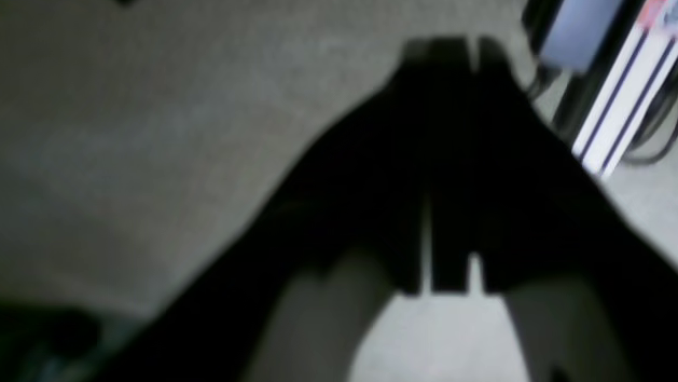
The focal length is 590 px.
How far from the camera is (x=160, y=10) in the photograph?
700 millimetres

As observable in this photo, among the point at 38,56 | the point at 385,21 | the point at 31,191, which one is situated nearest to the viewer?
the point at 385,21

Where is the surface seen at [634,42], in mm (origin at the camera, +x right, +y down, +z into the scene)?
(290, -145, 528)

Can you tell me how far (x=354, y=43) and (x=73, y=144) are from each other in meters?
0.423

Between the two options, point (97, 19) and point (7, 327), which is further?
point (7, 327)

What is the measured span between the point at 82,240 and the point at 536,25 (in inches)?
29.34

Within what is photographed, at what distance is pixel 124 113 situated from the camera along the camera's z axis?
2.646ft

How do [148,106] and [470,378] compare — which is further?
[470,378]

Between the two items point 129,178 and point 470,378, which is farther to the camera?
point 470,378

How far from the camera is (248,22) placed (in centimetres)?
68.4

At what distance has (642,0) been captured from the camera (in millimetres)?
495

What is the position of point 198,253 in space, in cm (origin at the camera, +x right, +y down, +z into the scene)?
(-20.1, 9.0, 94.2)

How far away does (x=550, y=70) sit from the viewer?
625mm

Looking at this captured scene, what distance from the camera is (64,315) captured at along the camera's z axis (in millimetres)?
1108

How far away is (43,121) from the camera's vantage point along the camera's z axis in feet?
2.771

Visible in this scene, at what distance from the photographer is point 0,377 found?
4.139 ft

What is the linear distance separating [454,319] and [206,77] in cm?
54.9

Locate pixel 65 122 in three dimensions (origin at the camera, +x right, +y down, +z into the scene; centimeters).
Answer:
(-34.8, -9.2, 83.9)

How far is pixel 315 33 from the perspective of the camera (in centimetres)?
67.3

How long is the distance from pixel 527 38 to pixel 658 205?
0.316 meters

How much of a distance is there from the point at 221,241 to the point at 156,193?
112 millimetres

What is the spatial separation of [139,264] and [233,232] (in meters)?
0.180

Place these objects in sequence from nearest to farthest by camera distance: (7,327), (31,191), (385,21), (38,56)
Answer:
(385,21) → (38,56) → (31,191) → (7,327)
